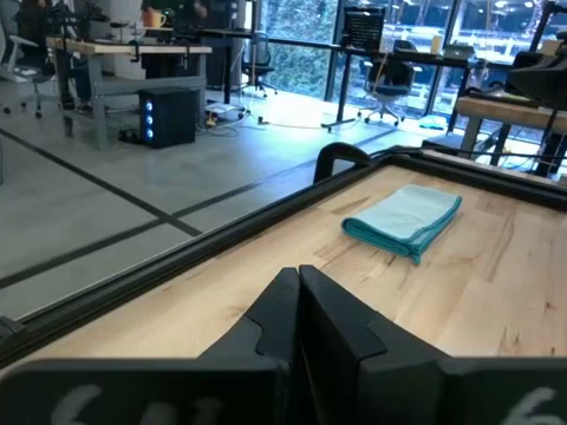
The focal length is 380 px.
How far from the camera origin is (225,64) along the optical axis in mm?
4672

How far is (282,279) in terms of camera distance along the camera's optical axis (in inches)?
3.79

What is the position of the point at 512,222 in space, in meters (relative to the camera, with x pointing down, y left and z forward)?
(0.015, -0.339, 0.587)

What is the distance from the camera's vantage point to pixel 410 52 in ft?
11.63

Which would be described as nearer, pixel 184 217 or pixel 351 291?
pixel 351 291

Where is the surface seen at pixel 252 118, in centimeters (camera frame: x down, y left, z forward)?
(-114.1, 38.8, 465.2)

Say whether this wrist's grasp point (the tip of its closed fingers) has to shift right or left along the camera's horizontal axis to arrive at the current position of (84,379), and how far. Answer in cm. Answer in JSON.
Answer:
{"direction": "left", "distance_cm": 2.2}

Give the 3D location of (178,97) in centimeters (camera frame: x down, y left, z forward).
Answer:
(-100.4, 91.4, 328.8)

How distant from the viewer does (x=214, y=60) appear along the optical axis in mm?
4639

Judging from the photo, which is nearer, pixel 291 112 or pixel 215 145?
pixel 215 145

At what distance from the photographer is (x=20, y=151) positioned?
9.700 feet

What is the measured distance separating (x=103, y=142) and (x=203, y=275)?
3.23m

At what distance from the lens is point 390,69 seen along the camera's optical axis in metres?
4.10

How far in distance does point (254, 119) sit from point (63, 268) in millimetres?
3318

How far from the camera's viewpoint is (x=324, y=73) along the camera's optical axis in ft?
16.19

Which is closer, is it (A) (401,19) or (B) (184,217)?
(B) (184,217)

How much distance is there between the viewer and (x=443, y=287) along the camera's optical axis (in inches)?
16.16

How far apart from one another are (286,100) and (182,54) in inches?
86.16

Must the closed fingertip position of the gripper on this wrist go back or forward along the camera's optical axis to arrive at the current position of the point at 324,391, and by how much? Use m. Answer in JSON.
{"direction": "back", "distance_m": 0.029}

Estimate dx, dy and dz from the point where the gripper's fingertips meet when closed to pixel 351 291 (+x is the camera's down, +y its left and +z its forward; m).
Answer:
(0.058, -0.064, 0.277)

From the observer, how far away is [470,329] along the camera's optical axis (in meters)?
0.35

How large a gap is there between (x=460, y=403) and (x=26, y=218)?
2.46 metres

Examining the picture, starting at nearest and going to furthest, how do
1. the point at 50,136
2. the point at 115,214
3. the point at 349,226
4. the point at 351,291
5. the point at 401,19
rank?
the point at 351,291
the point at 349,226
the point at 115,214
the point at 50,136
the point at 401,19

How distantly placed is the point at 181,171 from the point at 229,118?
68.59 inches

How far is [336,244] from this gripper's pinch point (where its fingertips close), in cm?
36.5

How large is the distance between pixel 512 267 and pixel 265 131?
12.674 ft

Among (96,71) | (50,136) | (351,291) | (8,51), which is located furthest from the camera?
(8,51)
